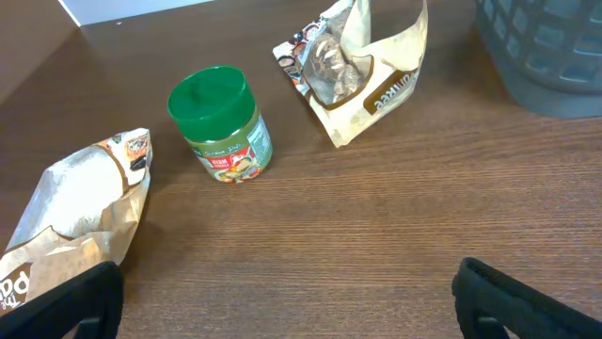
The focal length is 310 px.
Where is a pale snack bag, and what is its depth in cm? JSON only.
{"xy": [354, 75], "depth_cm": 29.4}
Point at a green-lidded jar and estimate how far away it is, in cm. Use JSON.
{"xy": [212, 107], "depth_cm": 22.8}
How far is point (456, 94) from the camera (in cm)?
30.0
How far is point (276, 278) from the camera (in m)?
0.224
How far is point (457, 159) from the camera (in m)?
0.255
